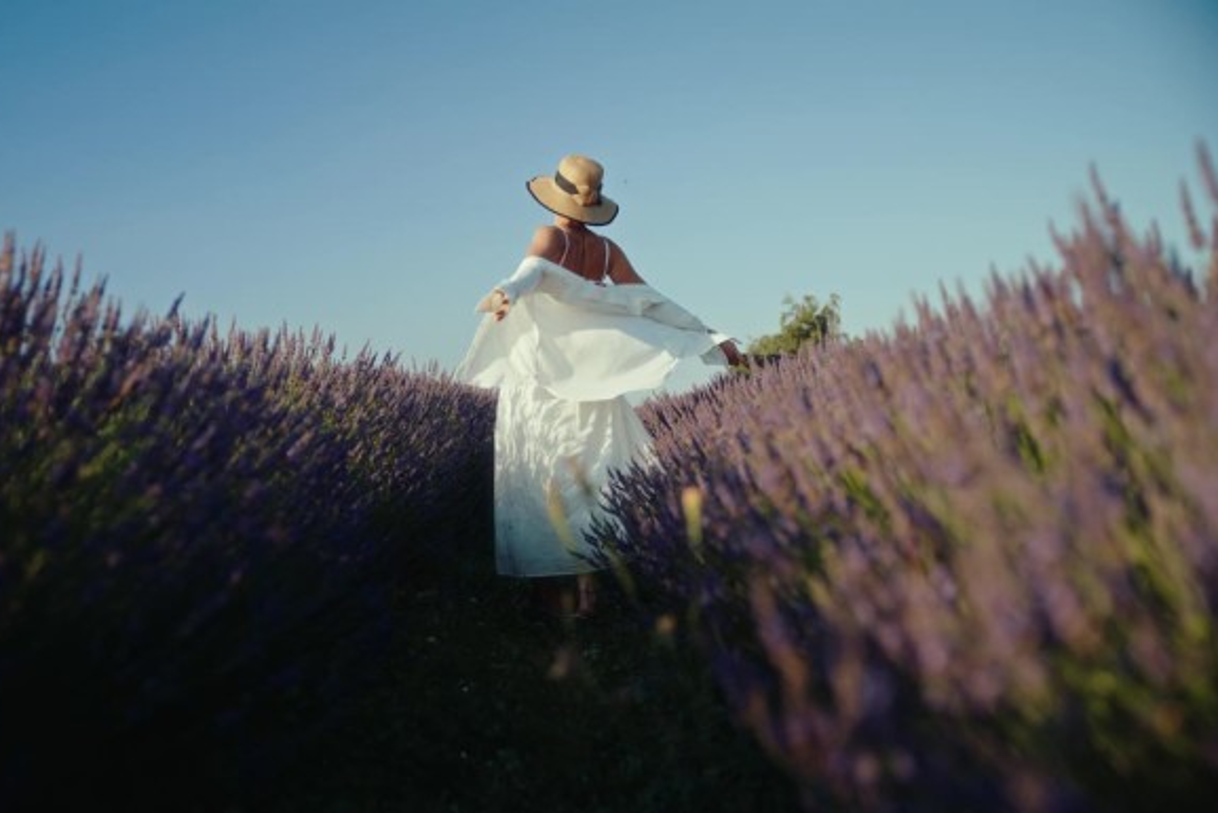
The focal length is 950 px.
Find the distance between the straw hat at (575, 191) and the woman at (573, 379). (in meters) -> 0.75 meters
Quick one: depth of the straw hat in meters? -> 3.70 meters
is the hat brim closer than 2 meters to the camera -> no
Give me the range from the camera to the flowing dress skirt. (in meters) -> 3.52 meters
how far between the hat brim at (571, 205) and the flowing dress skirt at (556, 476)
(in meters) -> 1.04 meters
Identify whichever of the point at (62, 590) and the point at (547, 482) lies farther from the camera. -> the point at (547, 482)
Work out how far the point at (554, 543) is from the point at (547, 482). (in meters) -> 0.23 meters
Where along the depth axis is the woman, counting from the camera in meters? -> 3.57 meters
